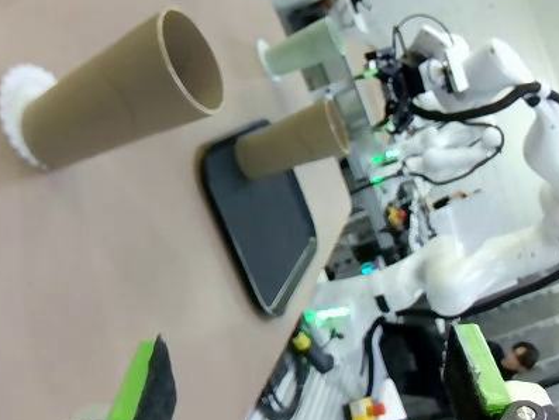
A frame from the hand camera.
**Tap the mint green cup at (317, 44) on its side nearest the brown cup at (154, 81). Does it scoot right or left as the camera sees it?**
Right.

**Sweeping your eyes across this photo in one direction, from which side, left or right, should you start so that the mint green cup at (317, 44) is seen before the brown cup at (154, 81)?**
Right.

